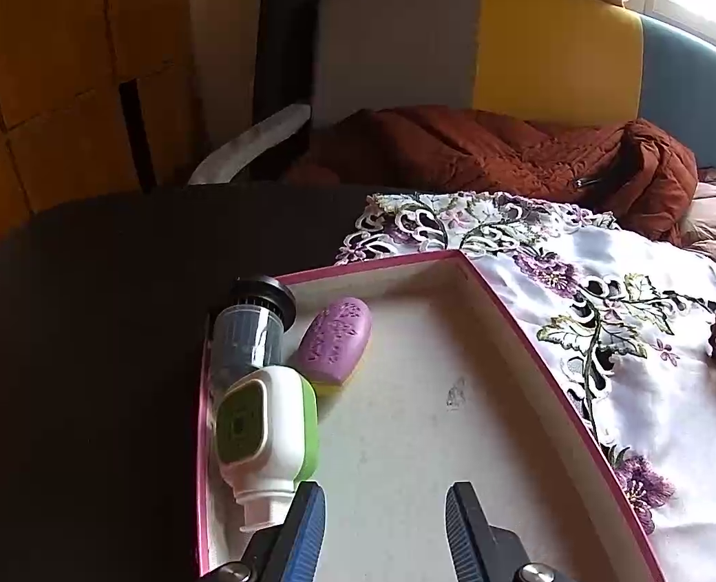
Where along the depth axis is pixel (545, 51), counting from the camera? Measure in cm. 77
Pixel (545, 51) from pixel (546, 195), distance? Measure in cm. 45
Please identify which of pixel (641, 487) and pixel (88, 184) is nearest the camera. pixel (641, 487)
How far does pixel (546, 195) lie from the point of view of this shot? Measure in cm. 59
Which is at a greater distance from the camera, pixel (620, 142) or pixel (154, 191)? pixel (620, 142)
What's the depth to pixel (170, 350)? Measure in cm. 29
